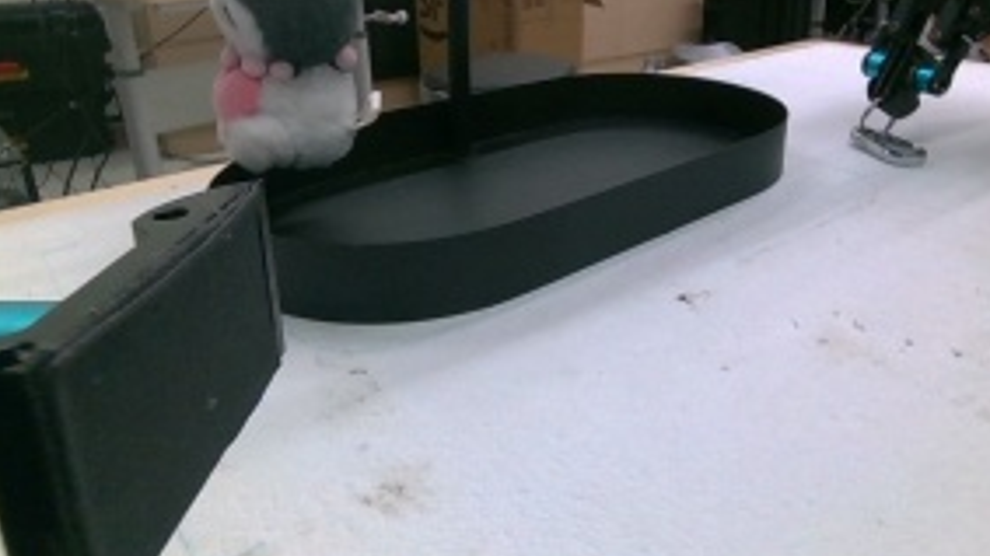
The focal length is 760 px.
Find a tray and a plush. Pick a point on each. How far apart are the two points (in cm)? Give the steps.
Tray: pixel (505, 183), depth ≈ 38.4 cm
Plush: pixel (292, 106), depth ≈ 30.2 cm
Offset across the image ≈ 8.5 cm
Depth offset = 38.4 - 30.2 = 8.2 cm
Distance = sqrt(offset across the image^2 + depth offset^2) = sqrt(8.5^2 + 8.2^2) = 11.8 cm
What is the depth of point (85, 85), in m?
2.413
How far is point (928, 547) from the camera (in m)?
0.168
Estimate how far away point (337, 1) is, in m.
0.301
